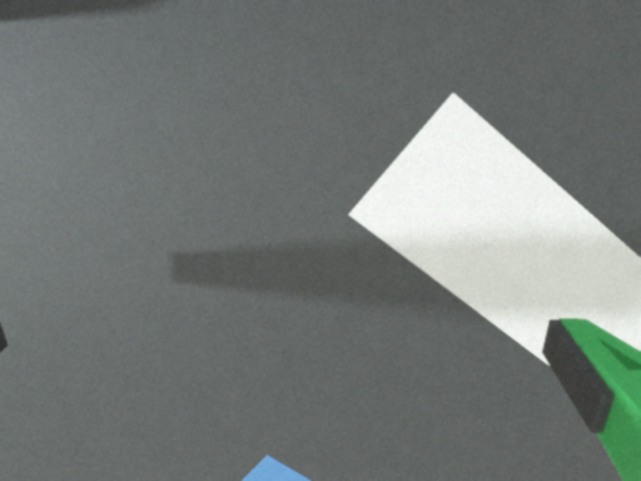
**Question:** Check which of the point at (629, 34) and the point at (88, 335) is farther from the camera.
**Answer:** the point at (88, 335)

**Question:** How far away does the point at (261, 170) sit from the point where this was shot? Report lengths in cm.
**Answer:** approximately 10 cm

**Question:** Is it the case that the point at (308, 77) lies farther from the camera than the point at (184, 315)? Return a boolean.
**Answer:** false

